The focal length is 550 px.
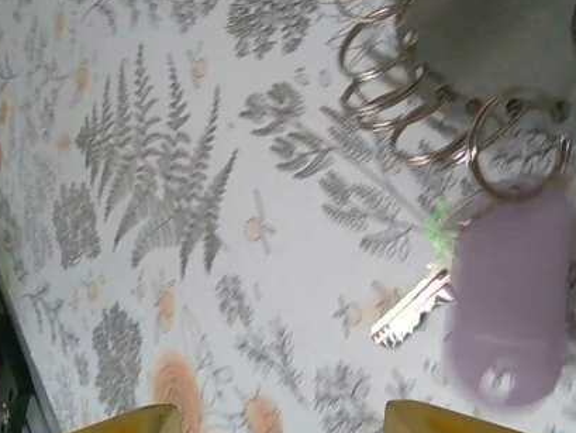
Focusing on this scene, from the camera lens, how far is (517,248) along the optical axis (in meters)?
0.123

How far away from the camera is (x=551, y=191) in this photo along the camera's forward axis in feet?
0.382

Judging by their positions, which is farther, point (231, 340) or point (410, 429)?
point (231, 340)

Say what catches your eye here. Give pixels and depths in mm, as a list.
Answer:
- floral table (103, 162): 290 mm
- purple oval tag (509, 303): 124 mm

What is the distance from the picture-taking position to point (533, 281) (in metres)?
0.120

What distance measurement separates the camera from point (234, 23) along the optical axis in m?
0.204

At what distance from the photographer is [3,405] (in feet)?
1.278

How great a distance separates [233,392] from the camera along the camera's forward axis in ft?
0.658

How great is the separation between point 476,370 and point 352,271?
0.144 ft

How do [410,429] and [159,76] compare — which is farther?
[159,76]

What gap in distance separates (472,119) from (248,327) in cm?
10.6

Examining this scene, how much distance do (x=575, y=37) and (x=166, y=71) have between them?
172 millimetres

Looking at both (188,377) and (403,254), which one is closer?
(403,254)

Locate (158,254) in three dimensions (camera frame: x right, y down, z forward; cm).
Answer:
(-5.8, 1.7, 24.3)

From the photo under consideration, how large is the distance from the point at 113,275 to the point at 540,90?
22.0 cm

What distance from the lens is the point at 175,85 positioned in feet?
0.771

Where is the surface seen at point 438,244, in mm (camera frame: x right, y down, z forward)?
(37, 7, 138)

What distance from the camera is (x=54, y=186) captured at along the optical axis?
0.345 m
